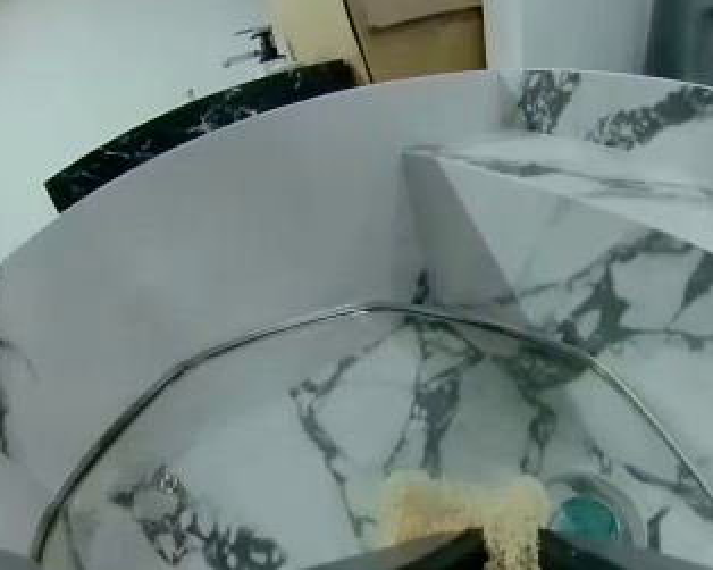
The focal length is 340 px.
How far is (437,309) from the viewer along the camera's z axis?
0.868 feet

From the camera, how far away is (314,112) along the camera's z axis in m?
0.194

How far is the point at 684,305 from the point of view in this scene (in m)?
0.071

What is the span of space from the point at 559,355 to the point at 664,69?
49.3 cm

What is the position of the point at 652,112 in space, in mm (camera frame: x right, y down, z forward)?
(129, -94, 121)

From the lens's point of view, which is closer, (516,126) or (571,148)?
(571,148)

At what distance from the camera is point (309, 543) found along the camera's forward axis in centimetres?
15.3

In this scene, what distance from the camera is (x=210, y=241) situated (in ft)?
0.663

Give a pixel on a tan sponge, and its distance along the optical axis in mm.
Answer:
(455,509), 93 mm

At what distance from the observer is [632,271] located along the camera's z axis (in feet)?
0.290

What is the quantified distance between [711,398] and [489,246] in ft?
0.406

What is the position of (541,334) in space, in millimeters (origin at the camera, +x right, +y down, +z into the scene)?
(89, 23, 150)

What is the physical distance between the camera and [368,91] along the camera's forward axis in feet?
0.651

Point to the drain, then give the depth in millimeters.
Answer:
(586, 514), 110 millimeters

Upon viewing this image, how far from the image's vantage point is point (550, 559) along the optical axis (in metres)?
0.062

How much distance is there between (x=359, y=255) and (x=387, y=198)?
1.60 inches

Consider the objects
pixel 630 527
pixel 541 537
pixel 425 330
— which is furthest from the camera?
pixel 425 330

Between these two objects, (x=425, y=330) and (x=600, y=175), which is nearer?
(x=600, y=175)

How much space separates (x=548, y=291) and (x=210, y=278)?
18.1 cm
